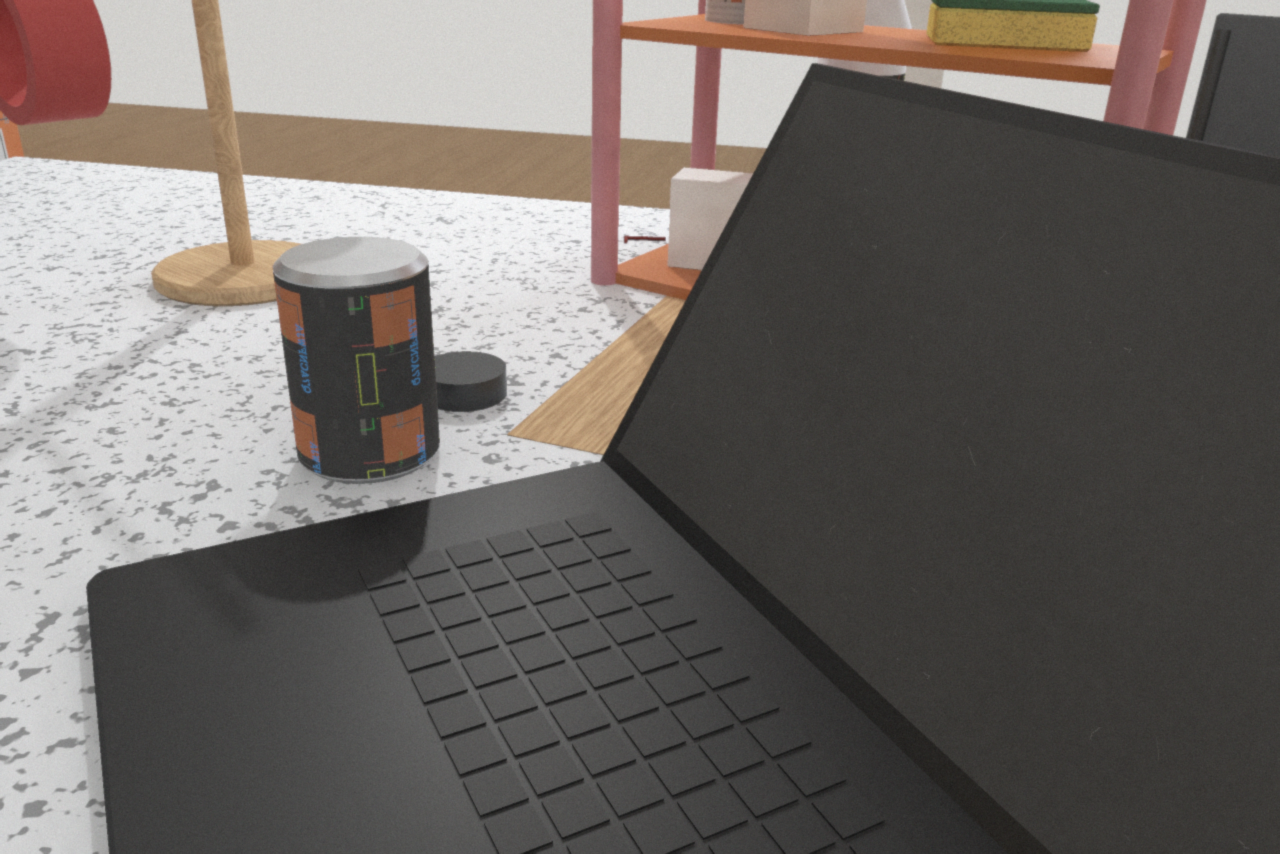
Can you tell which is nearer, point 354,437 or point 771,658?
point 771,658

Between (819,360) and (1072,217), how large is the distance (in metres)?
0.114

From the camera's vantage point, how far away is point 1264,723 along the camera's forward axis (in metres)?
0.270

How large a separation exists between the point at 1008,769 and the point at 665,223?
2.460 feet

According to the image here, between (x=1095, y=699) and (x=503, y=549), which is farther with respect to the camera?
(x=503, y=549)

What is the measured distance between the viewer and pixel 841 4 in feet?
2.355

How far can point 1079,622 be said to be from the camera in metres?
0.316

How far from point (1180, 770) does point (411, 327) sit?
1.210 feet

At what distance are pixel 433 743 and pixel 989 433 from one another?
0.712 ft

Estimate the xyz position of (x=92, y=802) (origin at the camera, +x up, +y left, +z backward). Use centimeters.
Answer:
(-12.1, 17.7, -33.5)

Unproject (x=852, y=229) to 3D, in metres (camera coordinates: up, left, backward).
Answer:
(0.084, -0.090, -0.441)

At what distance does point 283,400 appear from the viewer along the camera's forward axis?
61.4 cm

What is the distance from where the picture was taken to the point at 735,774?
338 mm

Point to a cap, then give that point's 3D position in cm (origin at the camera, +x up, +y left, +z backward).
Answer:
(469, 381), at (2.6, 9.9, -60.3)

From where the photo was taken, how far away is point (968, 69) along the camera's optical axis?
62.4cm

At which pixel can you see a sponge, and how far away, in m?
[1014, 24], 0.660 m

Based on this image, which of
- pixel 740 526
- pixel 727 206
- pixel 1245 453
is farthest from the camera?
pixel 727 206

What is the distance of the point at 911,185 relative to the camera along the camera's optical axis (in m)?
0.423

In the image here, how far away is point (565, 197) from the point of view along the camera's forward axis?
4.075 m
